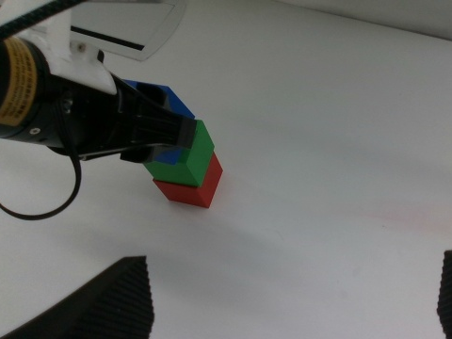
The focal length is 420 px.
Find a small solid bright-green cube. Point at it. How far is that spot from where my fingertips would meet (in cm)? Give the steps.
Where the fingertips would meet: at (303, 286), depth ≈ 11.9 cm
Small solid bright-green cube: at (185, 173), depth ≈ 41.5 cm
Ahead = object depth − fingertip depth = 41.5 − 11.9 = 29.6 cm
Right of the fingertips ≈ -9.6 cm
Down from the fingertips ≈ -3.0 cm
Straight-line distance = √(ahead² + right² + down²) = √(29.6² + (-9.6)² + (-3.0)²) = 31.3 cm
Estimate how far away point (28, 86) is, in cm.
22.5
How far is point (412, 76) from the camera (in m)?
0.53
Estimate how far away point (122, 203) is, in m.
0.48
